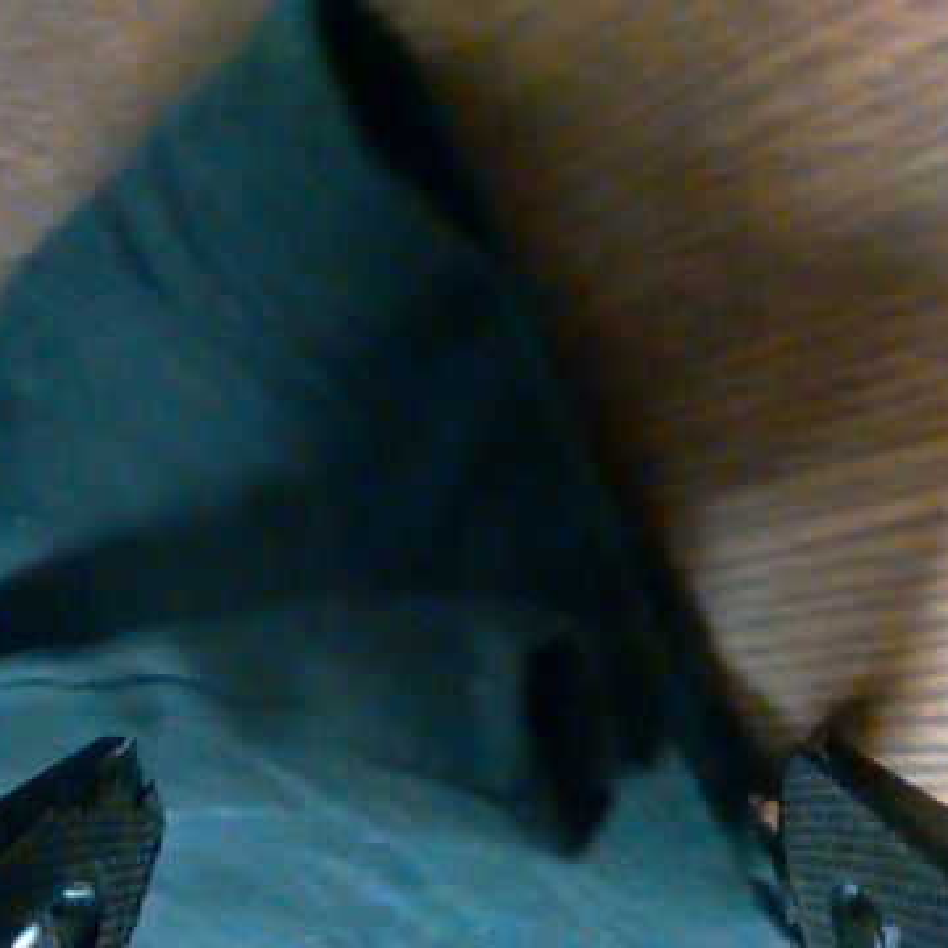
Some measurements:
Query: How far must I translate sideways so my jaws align with the fabric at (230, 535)? Tell me briefly.
Result: 0.030 meters to the left, approximately.
Query: What's the approach distance from the fingertips to the fabric? Tell me briefly.
Result: 0.024 meters forward.
